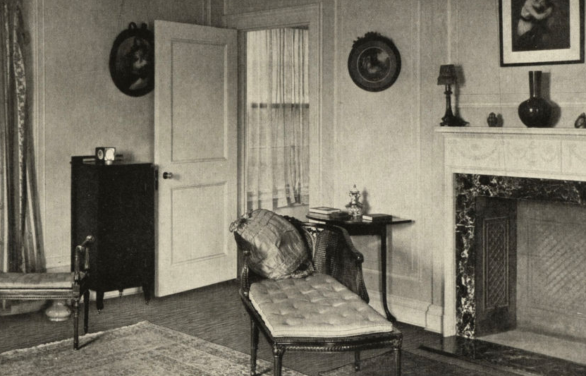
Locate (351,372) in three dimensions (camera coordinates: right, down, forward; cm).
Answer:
(34, 107, 434)

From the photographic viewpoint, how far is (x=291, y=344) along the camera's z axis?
3.61 meters

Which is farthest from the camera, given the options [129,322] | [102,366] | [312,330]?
[129,322]

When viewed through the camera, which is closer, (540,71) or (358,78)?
(540,71)

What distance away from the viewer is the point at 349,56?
5.75 m

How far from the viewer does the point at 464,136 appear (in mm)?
4931

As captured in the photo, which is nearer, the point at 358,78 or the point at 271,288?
the point at 271,288

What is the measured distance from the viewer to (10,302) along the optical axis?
560 cm

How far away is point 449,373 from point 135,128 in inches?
135

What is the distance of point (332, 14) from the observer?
5871 mm

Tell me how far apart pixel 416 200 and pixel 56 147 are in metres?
2.80

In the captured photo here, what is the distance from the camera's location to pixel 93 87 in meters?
6.08

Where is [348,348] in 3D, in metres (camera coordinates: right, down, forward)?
(0.27, 0.78, 3.61)

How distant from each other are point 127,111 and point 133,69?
0.35 m

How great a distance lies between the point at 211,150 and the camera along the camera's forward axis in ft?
21.8

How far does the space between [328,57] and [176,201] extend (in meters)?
1.77

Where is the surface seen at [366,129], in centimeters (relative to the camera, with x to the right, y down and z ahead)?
(56, -44, 570)

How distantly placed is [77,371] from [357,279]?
1.71 m

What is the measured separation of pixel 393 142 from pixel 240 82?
1.93 meters

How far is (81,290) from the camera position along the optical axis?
15.6 ft

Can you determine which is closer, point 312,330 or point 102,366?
point 312,330

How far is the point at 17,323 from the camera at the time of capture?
5.41 m

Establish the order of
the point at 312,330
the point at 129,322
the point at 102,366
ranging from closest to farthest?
the point at 312,330 < the point at 102,366 < the point at 129,322
